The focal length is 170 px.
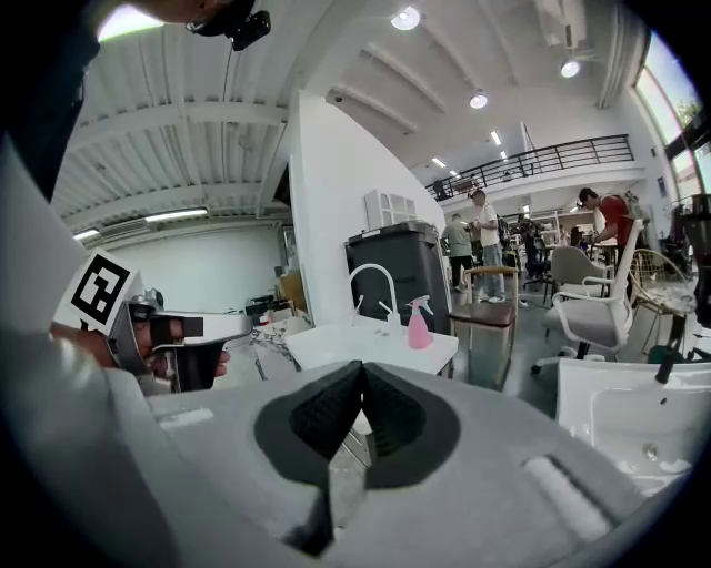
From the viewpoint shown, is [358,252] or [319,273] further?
[358,252]

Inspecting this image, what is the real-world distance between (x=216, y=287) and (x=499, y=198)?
8117 millimetres

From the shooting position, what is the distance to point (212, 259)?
3.243m

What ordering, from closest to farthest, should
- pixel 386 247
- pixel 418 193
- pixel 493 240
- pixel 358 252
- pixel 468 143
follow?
pixel 386 247 → pixel 358 252 → pixel 493 240 → pixel 418 193 → pixel 468 143

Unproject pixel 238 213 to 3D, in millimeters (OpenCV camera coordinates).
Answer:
(-2906, -1668, 3426)

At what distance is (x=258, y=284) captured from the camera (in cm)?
383.4

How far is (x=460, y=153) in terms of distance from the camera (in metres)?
4.358

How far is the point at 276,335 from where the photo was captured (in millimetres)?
1138

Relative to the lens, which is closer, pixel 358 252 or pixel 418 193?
pixel 358 252

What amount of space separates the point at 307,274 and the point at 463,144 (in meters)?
6.703

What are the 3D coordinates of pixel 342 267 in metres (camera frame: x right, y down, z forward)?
(-0.102, -0.096, 1.139)

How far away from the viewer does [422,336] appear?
61.3 centimetres

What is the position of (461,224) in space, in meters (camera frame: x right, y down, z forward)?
(2.034, -1.124, 2.896)

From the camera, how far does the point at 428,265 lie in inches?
36.74

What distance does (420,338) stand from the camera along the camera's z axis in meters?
0.613

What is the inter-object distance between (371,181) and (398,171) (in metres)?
0.945

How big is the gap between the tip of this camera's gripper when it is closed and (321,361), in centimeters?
60.3

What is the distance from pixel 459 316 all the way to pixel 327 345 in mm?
841

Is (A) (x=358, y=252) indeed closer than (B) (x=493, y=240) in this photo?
Yes

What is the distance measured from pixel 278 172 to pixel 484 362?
3.214m

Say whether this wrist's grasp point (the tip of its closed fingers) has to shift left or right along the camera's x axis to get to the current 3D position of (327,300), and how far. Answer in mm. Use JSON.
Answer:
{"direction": "left", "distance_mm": 188}

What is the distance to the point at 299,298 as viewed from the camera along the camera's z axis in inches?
77.64

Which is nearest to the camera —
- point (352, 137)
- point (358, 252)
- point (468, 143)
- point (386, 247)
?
point (386, 247)

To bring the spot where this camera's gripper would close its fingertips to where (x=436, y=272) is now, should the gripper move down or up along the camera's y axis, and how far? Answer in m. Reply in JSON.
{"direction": "up", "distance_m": 0.113}

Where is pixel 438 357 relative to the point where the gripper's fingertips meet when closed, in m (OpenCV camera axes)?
(0.283, 0.208, 0.410)

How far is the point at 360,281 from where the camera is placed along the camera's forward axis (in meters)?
1.183

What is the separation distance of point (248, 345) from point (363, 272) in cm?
272.0
